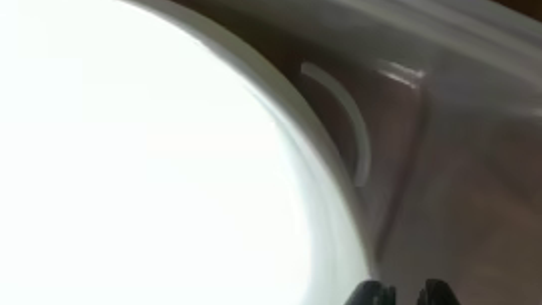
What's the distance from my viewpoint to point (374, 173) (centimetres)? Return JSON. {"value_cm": 18.8}
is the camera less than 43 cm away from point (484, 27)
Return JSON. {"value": true}
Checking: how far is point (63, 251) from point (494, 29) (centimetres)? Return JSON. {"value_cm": 12.7}
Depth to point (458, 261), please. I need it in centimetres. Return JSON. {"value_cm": 19.4}
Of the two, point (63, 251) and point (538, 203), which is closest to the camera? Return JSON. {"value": "point (63, 251)"}
